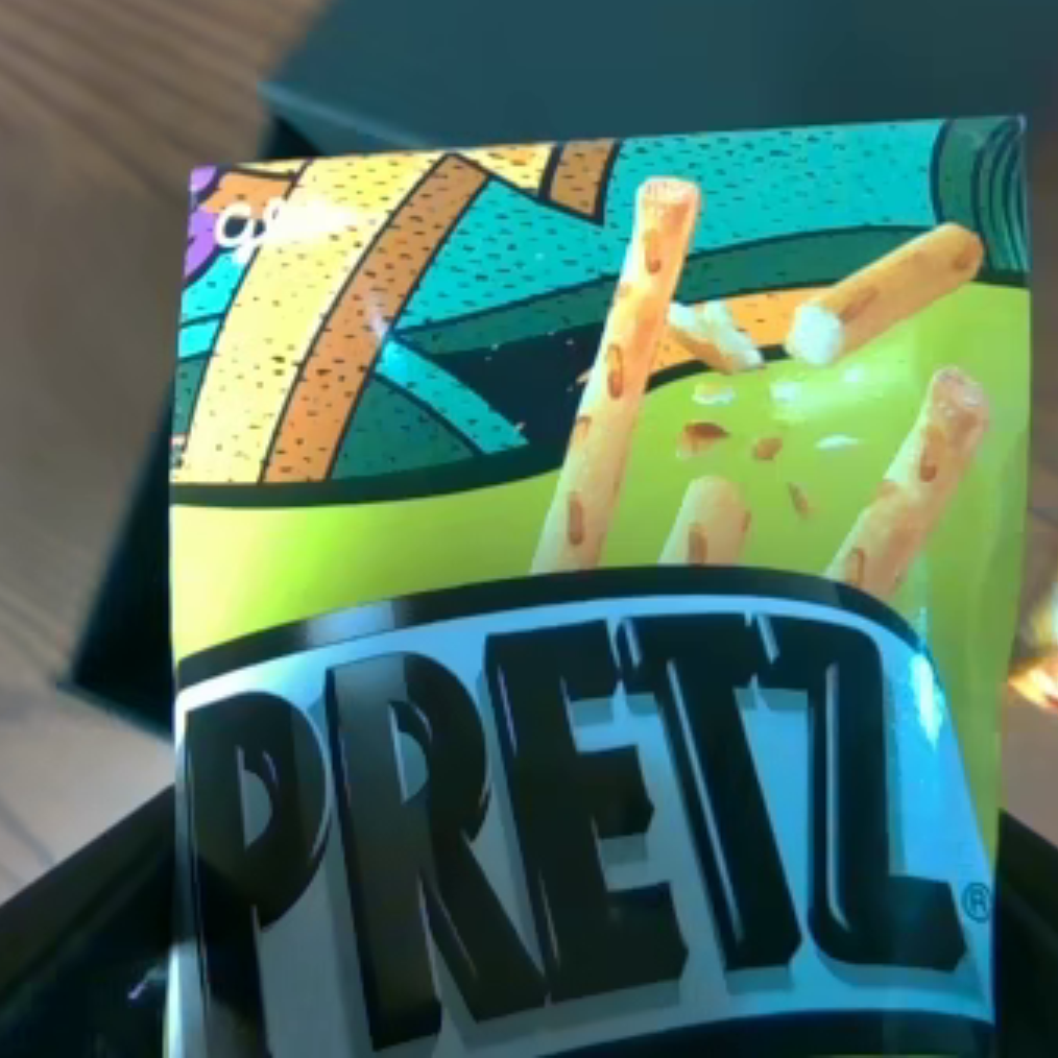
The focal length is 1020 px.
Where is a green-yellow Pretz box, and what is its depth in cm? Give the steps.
Position in the image: (602, 380)
Opposite edges: (173, 588), (1015, 588)
Size in the image = 1015 - 173 = 842 px
Physical size ≈ 6.9 cm
Distance from the camera = focal length × physical size / size in the image = 1020 × 6.9 / 842 = 8.4 cm
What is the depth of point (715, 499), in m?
0.08
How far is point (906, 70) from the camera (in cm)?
28.8
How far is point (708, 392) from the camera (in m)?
0.08
